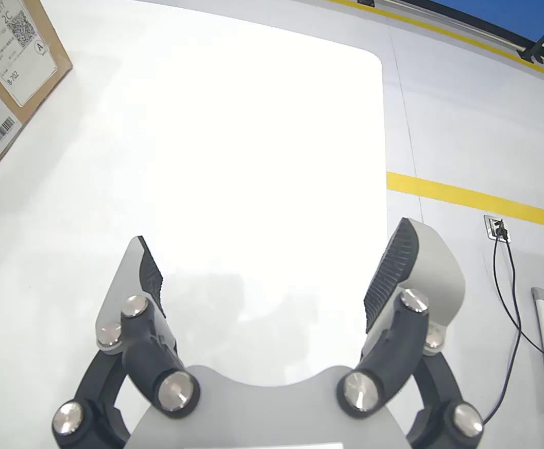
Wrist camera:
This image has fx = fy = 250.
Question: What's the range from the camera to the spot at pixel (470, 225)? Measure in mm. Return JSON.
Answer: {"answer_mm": 1014}

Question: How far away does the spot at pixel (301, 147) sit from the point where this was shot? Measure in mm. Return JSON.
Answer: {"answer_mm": 286}

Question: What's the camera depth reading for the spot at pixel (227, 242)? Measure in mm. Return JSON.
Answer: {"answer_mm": 239}

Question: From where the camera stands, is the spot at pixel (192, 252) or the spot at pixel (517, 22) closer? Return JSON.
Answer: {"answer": "spot at pixel (192, 252)"}

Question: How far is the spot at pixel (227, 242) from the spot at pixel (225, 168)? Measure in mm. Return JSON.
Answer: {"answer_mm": 82}

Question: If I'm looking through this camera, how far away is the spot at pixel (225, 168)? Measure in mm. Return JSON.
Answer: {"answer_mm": 268}

